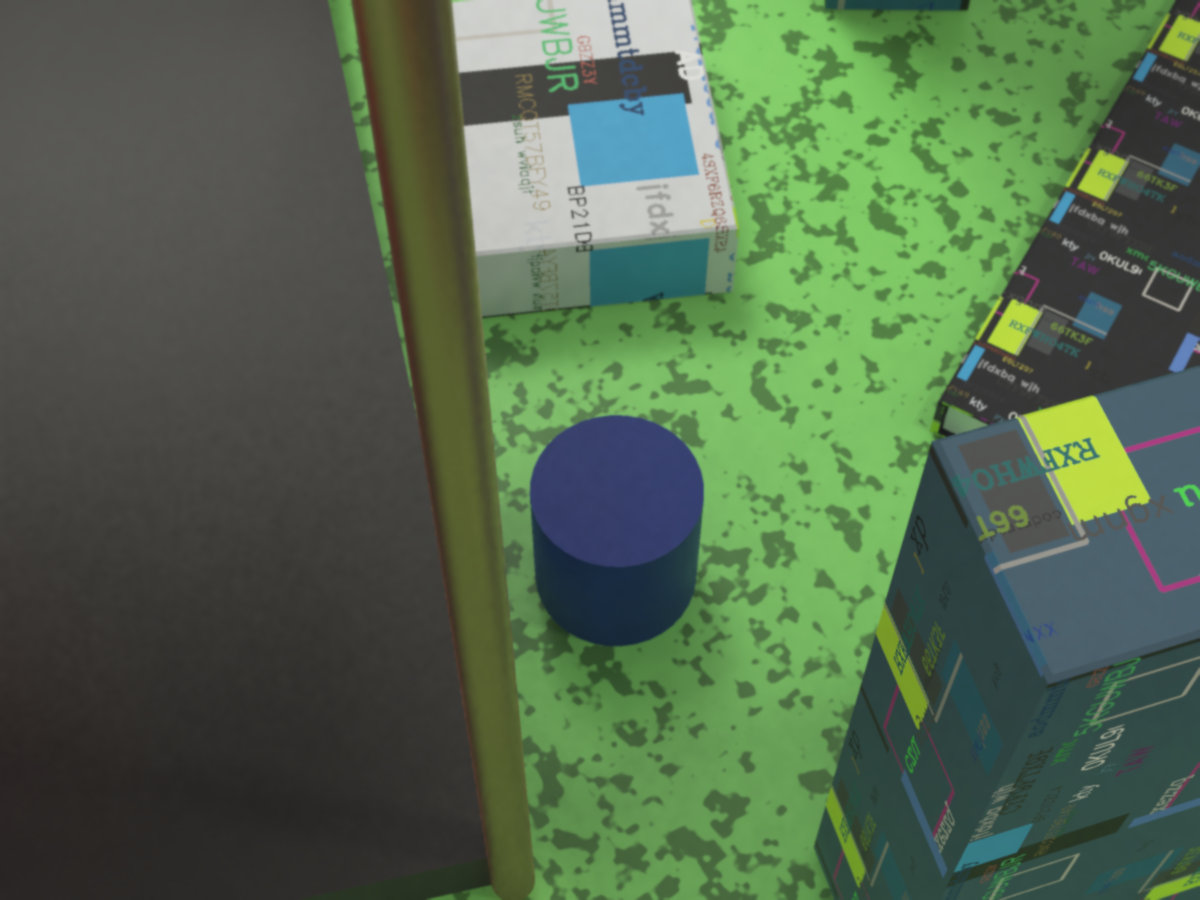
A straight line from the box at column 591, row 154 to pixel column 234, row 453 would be 117 millimetres long.
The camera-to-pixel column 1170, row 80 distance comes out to 502 millimetres.
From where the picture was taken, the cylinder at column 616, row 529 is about 404 millimetres away.
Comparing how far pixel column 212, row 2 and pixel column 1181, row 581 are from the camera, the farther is pixel column 212, row 2.
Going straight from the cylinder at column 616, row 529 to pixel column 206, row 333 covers 121 millimetres.
